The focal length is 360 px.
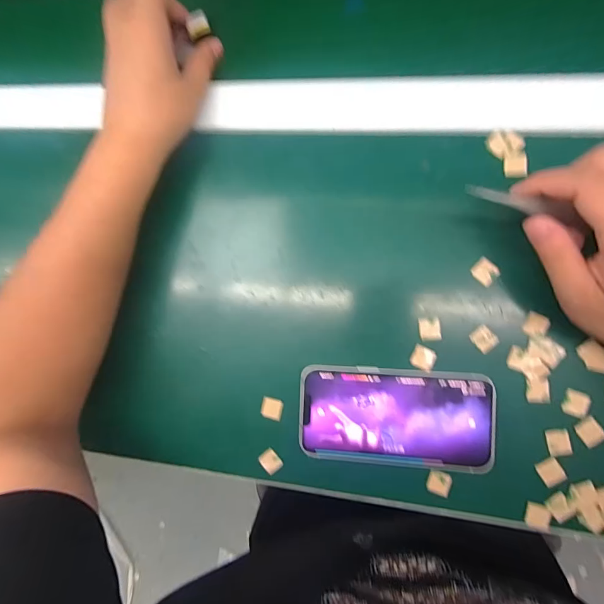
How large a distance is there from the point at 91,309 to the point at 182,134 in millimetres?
160

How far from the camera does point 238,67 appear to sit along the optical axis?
25.76 inches

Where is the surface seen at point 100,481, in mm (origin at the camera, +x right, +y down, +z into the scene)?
(-640, 570, 1152)

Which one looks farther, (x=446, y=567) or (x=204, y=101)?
(x=204, y=101)

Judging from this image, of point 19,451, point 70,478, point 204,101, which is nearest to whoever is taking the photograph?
point 19,451

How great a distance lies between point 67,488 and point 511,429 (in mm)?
328

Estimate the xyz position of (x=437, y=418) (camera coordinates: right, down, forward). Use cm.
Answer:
(10.3, 8.9, 27.7)

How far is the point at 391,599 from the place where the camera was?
0.249 metres

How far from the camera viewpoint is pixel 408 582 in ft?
0.874

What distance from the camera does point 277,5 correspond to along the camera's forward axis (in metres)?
0.629

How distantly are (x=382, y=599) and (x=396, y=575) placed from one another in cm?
2.8

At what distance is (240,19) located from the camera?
622mm

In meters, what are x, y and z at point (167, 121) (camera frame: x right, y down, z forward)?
(-0.106, -0.142, 0.285)

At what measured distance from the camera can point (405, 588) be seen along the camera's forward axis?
0.856ft

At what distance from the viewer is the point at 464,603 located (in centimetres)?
24.7

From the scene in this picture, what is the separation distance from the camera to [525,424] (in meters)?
0.274

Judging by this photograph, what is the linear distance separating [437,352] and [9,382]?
30.3cm

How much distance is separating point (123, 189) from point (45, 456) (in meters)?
0.197

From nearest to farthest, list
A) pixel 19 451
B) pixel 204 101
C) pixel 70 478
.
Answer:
pixel 19 451 < pixel 70 478 < pixel 204 101

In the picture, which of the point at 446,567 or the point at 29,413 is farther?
the point at 446,567

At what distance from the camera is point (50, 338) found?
25.6 centimetres

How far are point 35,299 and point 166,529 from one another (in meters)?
1.187
